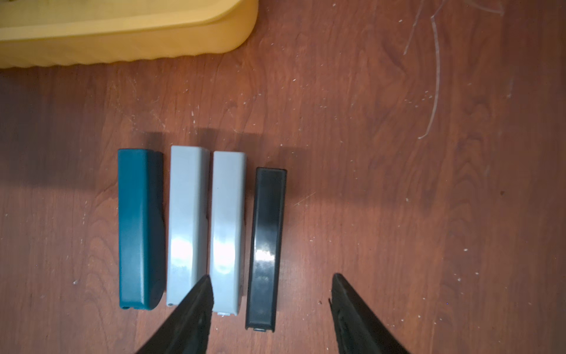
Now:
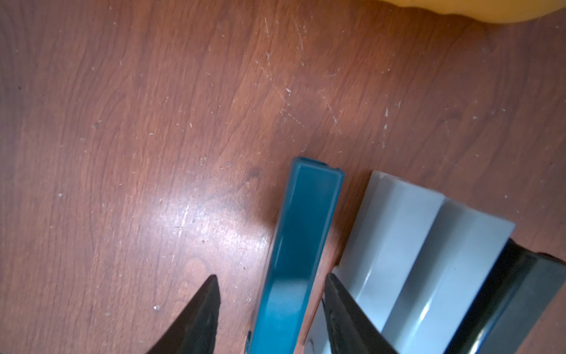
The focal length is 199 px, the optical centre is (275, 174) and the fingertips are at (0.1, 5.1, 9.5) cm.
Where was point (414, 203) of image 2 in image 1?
[180, 155]
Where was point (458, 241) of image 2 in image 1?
[213, 170]
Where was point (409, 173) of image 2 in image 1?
[217, 145]
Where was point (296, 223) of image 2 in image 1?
[126, 184]
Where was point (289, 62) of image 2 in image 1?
[130, 100]
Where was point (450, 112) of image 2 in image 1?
[229, 104]
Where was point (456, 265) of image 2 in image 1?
[217, 185]
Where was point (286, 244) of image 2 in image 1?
[123, 199]
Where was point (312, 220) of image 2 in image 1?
[134, 180]
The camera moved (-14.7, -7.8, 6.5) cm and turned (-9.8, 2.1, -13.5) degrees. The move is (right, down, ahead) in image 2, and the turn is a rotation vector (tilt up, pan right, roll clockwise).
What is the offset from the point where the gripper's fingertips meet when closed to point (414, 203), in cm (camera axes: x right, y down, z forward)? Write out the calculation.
In image 1: (180, 155)
Lens distortion: small
Corrected for the turn = (180, 155) rotated by (9.8, -2.1, 13.5) degrees = (178, 95)
Parallax in x = 178 − 414 = -236 px
Pixels from centre = 178 − 275 = -97 px
Depth = (focal length × move right − pixels from centre × move ahead) ÷ parallax = (199 × (-14.7) − (-97) × 6.5) ÷ (-236) = (-2925.3 − (-630.5)) ÷ (-236) = -2294.8 ÷ (-236) = 9.7 cm
Right of the camera = (x − centre x) × depth ÷ focal length = (414 − 275) × 9.7 ÷ 199 = 6.8 cm
Down from the camera = (y − centre y) × depth ÷ focal length = (203 − 174) × 9.7 ÷ 199 = 1.4 cm
From the fingertips = (right, down, depth) − fingertips = (6.8, 1.4, 9.7) − (0.1, 5.1, 9.5) = (6.7, -3.7, 0.2) cm
Is that point where the fingertips would close? no
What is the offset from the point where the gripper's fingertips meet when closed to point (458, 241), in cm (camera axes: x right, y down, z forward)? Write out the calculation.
In image 1: (213, 170)
Lens distortion: small
Corrected for the turn = (213, 170) rotated by (9.8, -2.1, 13.5) degrees = (210, 120)
Parallax in x = 210 − 458 = -248 px
Pixels from centre = 210 − 275 = -65 px
Depth = (focal length × move right − pixels from centre × move ahead) ÷ parallax = (199 × (-14.7) − (-65) × 6.5) ÷ (-248) = (-2925.3 − (-422.5)) ÷ (-248) = -2502.8 ÷ (-248) = 10.1 cm
Right of the camera ≈ 9.4 cm
Down from the camera ≈ 3.2 cm
From the fingertips = (right, down, depth) − fingertips = (9.4, 3.2, 10.1) − (0.1, 5.1, 9.5) = (9.3, -1.9, 0.6) cm
Is that point where the fingertips would close? no
